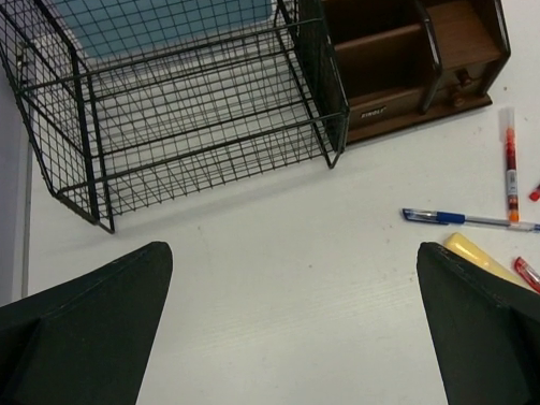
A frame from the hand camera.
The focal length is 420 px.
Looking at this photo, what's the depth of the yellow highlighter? Around 41.9 cm
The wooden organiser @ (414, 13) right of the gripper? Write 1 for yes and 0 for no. 1
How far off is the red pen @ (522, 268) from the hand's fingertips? Around 35.4 cm
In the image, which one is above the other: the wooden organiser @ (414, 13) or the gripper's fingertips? The wooden organiser @ (414, 13)
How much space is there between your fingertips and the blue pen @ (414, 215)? Around 31.6 cm
